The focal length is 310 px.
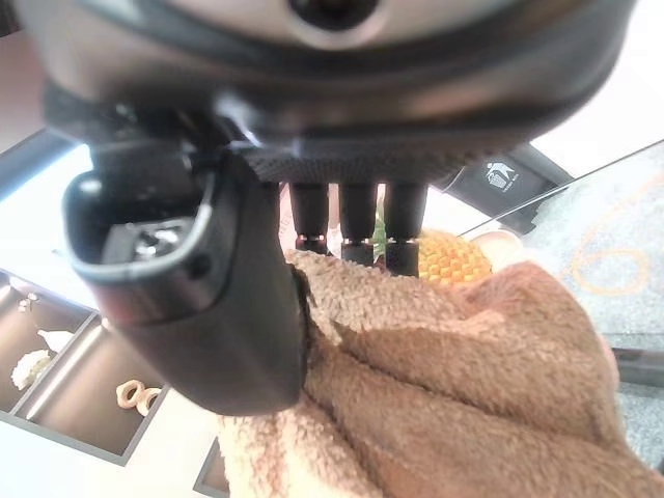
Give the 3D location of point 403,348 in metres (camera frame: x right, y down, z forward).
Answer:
(0.019, 0.023, 0.082)

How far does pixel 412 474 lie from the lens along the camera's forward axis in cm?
7.9

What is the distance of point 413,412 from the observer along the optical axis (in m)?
0.079

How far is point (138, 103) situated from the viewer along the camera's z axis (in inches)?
1.99

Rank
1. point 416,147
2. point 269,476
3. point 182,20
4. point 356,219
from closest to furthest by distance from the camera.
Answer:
1. point 182,20
2. point 416,147
3. point 269,476
4. point 356,219

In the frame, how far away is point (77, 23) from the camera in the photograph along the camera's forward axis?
0.133ft

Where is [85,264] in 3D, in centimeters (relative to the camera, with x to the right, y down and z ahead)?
(-4.0, 0.1, 5.2)

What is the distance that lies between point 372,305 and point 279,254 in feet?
0.098

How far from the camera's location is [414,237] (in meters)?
0.135

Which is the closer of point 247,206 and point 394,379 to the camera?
point 247,206

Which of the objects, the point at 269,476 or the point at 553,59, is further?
the point at 269,476

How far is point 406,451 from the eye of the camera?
0.257ft

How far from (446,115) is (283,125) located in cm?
2.9

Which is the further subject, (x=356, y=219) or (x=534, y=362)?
(x=356, y=219)

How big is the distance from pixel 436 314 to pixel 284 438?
0.178 ft

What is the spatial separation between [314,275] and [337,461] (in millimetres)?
49

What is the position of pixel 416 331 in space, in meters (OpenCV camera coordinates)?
(0.023, 0.019, 0.082)

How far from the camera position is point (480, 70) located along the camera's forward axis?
0.049 metres

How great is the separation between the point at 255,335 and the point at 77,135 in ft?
0.157

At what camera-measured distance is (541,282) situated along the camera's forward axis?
8.6cm

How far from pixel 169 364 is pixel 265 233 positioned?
0.034m

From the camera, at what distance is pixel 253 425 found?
0.091m

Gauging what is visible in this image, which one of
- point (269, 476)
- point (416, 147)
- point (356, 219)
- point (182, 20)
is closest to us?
point (182, 20)
